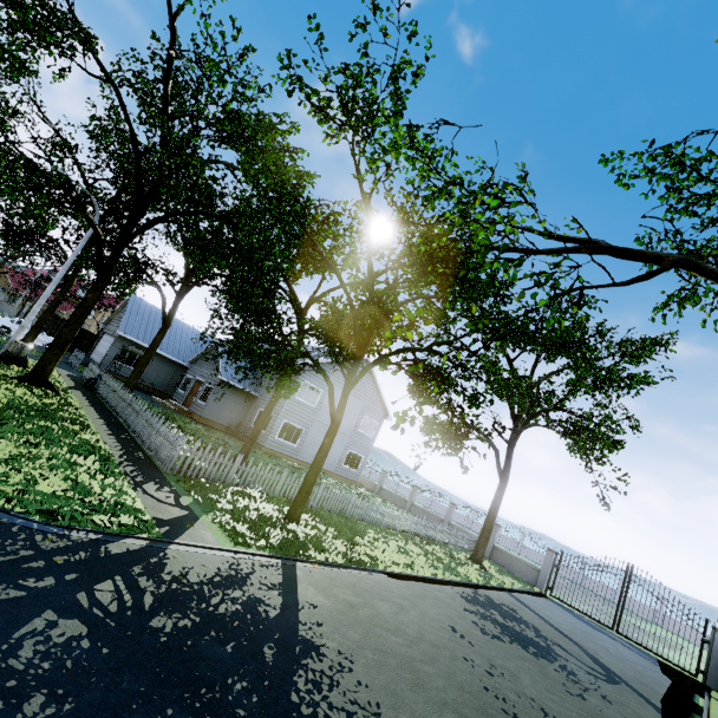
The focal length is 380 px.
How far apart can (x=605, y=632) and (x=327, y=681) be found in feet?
66.6

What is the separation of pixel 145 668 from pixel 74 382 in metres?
20.0

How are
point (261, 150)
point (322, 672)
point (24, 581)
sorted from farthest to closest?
point (261, 150) → point (322, 672) → point (24, 581)

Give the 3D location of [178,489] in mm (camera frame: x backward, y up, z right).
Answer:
(-9931, -3421, -4710)

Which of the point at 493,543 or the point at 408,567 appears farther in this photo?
the point at 493,543

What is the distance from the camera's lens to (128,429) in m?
14.0

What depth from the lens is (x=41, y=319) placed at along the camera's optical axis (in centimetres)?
2472

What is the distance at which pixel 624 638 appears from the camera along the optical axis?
63.2 ft

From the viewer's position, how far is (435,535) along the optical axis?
22.8 m

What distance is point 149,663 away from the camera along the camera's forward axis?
3.92 metres

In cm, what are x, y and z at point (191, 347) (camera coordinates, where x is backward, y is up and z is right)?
(-3350, 97, -1476)

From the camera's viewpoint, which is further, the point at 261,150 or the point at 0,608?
the point at 261,150

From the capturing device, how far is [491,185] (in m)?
9.79

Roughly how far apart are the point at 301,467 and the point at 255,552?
18400mm

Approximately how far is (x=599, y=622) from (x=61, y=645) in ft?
80.9

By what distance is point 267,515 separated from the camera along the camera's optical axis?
10.9m

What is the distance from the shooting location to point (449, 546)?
22369mm

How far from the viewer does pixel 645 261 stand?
718cm

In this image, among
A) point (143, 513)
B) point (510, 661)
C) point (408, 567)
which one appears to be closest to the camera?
point (143, 513)

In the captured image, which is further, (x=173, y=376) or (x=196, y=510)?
(x=173, y=376)

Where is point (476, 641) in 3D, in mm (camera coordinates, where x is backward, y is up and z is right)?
(-8905, -6671, 2772)

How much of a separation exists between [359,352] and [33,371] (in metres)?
12.3

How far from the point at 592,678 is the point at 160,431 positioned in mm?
14294
